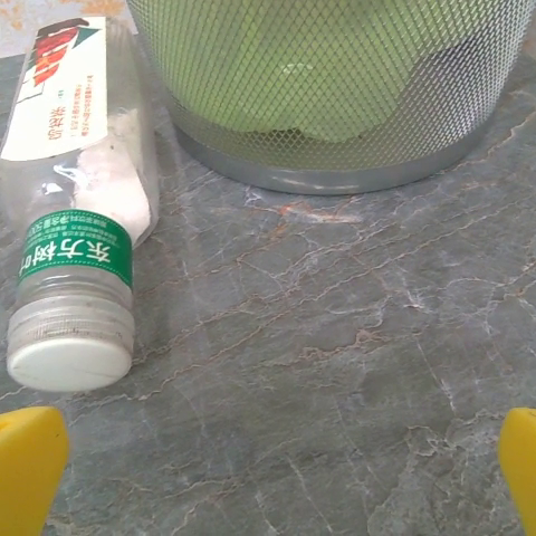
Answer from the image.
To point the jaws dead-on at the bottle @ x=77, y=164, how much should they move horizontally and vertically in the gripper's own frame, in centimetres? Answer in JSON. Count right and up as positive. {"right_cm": -8.1, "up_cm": 3.3}
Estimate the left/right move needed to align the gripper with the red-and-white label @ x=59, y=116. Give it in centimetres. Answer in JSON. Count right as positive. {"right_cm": -9.4}
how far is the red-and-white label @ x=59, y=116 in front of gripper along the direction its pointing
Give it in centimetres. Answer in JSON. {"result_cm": 12.2}
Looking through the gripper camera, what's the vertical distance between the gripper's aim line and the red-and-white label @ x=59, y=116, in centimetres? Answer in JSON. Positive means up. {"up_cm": 4.9}
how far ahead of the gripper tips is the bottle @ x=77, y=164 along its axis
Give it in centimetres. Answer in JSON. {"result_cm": 10.2}
